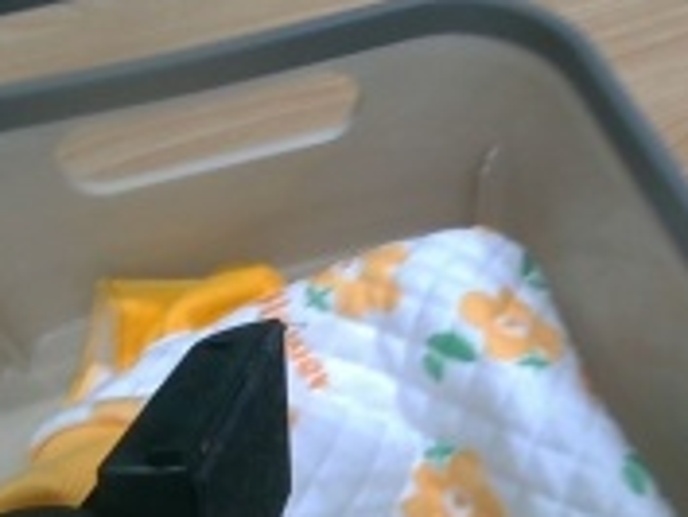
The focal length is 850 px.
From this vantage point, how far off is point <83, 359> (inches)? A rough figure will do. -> Around 10 inches.
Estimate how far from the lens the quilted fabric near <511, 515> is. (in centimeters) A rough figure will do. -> It's about 20 centimeters away.
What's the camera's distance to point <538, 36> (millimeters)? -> I'd say 225 millimeters.
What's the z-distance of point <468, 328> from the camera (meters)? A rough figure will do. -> The camera is 0.21 meters from point <468, 328>.
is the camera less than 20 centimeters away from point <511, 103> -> no
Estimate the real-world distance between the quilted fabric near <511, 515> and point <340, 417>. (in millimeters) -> They're about 51 millimeters apart.
